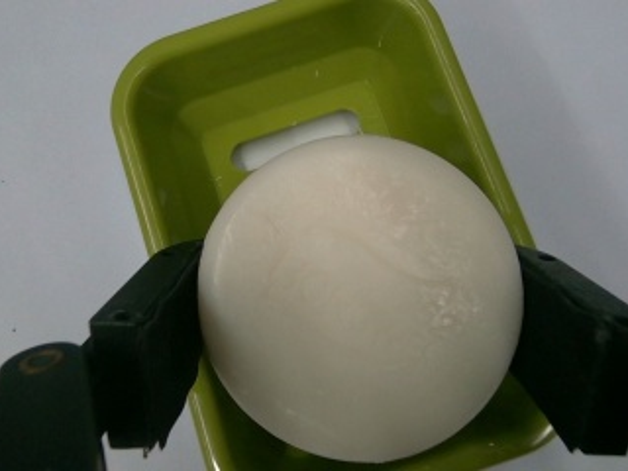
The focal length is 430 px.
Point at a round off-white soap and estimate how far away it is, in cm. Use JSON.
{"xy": [362, 279], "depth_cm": 7.3}
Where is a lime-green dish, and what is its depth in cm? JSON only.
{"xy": [301, 59], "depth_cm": 12.8}
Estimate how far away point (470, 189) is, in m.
0.077
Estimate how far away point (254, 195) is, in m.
0.077
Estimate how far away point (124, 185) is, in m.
0.147
